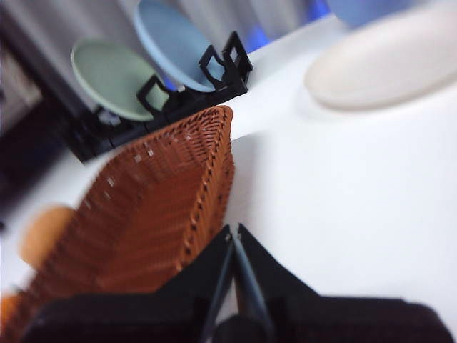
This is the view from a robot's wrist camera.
| the white plate at column 385, row 60 side-to-side offset from the fingertips (mm) | right: 190 |
| forward reach from the fingertips to the white plate at column 385, row 60 (mm) | 309 |
| required vertical fingertip shift to the white plate at column 385, row 60, wrist frame (mm) | up: 55 |
